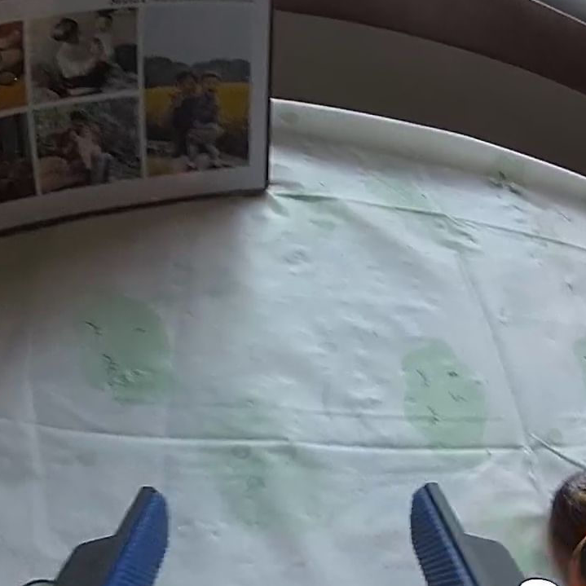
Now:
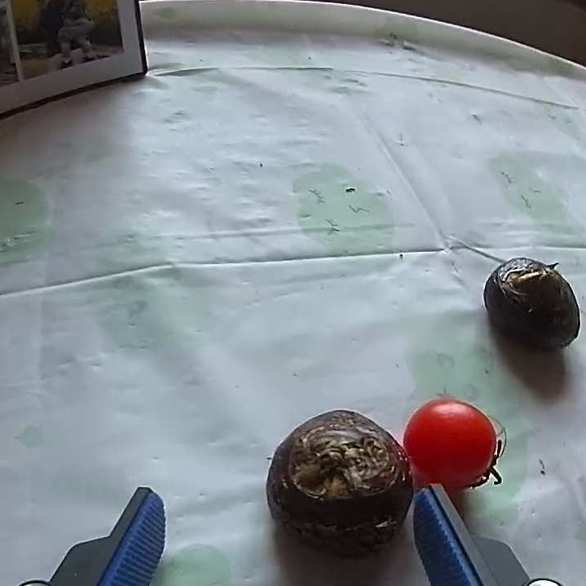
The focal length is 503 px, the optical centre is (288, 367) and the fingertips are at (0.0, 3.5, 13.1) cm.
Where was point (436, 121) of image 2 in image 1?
[534, 291]
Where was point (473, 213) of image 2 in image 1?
[555, 407]
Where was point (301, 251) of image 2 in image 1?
[403, 440]
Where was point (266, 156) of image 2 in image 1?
[379, 322]
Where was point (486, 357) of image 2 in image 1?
[542, 561]
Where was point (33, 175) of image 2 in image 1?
[153, 298]
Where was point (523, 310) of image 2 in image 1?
[582, 527]
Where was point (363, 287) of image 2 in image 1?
[452, 484]
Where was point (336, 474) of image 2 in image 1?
out of view
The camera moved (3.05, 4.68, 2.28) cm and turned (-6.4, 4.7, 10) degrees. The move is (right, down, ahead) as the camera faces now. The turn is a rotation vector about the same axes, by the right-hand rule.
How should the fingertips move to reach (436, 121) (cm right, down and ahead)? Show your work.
Match in image 1: (534, 291)
Lens distortion: too large to triangulate
Depth by eye ≈ 28.4 cm
Right of the camera ≈ 9.4 cm
Down from the camera ≈ -15.7 cm
From the fingertips = (right, down, depth) − fingertips = (9.4, -15.7, 28.4) − (0.0, 3.5, 13.1) = (9.4, -19.2, 15.3) cm
Between the fingers? no
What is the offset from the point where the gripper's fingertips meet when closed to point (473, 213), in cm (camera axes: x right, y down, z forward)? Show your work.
Match in image 1: (555, 407)
Lens distortion: too large to triangulate
Depth by eye ≈ 23.0 cm
Right of the camera ≈ 9.2 cm
Down from the camera ≈ -7.6 cm
From the fingertips = (right, down, depth) − fingertips = (9.2, -7.6, 23.0) − (0.0, 3.5, 13.1) = (9.2, -11.1, 9.9) cm
Between the fingers? no
